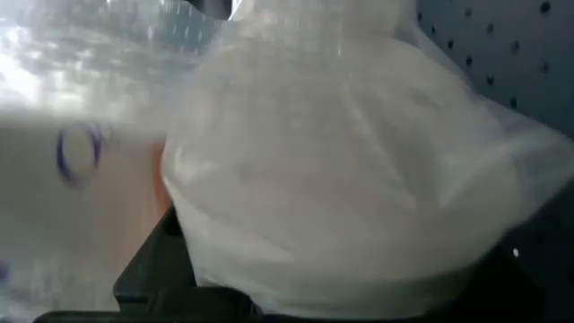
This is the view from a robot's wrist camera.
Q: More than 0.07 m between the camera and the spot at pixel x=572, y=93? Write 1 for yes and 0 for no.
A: 1
